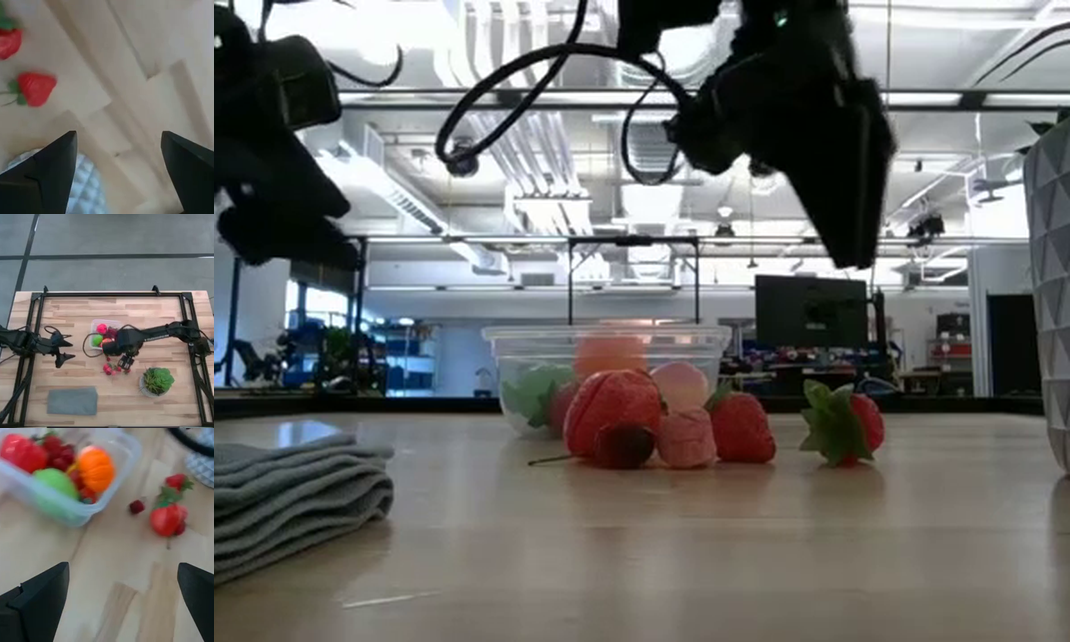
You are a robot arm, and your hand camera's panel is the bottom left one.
How much extra depth does the spot at column 108, row 452 have over the spot at column 108, row 491 in centimetres? Use a full sentence.

Relative to the spot at column 108, row 491, the spot at column 108, row 452 is further back by 9.4 centimetres.

Give me the direct distance from the spot at column 108, row 452 to the small dark red berry at column 136, row 505. Answer in centimetres. Use a full sentence.

From the spot at column 108, row 452 to the small dark red berry at column 136, row 505 it is 9.8 centimetres.

Let me know the depth of the small dark red berry at column 136, row 505. Answer in centimetres. Use a full sentence.

The picture puts the small dark red berry at column 136, row 505 at a depth of 29.0 centimetres.

Can you tell if the spot at column 81, row 519 is closer to the camera than the spot at column 171, row 562?

yes

